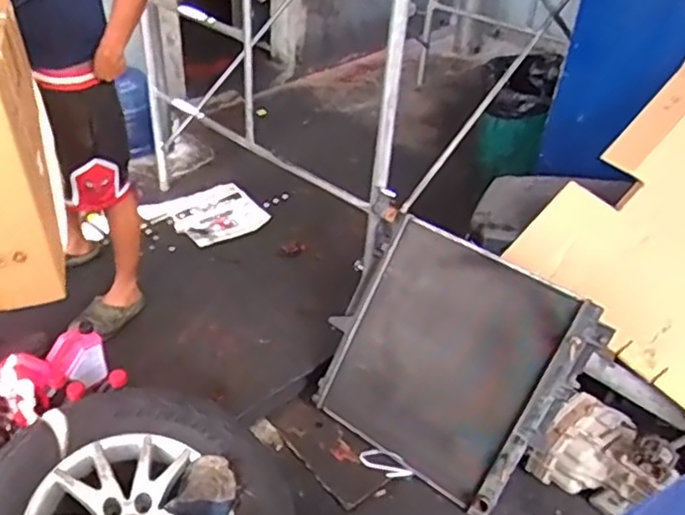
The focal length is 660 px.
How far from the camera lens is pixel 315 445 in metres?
1.93

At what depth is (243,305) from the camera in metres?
2.25

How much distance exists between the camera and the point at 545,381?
1739 mm

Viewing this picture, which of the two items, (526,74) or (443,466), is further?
(526,74)

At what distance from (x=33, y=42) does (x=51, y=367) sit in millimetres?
871

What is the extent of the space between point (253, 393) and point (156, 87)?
124.2cm

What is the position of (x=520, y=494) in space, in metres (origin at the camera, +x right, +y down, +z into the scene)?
(0.491, 0.665, 1.857)

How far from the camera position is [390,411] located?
6.173 ft

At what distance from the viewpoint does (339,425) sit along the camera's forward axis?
195.5 centimetres

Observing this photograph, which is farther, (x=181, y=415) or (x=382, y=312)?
(x=382, y=312)

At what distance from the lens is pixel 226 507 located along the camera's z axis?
1.45 metres

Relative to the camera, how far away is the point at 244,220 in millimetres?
2646

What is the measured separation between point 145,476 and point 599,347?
3.770ft

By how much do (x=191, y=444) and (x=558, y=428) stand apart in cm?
96.4

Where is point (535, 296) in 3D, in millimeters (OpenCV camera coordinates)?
(484, 103, 1727)

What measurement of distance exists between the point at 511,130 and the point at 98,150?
4.807 ft

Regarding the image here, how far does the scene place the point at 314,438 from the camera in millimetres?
1945

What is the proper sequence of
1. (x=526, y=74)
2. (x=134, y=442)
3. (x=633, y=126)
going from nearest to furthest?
(x=134, y=442) → (x=633, y=126) → (x=526, y=74)

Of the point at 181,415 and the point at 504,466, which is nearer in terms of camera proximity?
the point at 181,415

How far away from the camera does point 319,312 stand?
228.8cm

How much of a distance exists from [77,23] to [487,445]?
4.919 feet

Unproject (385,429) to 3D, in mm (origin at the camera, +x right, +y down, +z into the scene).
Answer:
(118, 497, 1886)

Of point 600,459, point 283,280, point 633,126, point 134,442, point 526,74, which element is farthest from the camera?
point 526,74
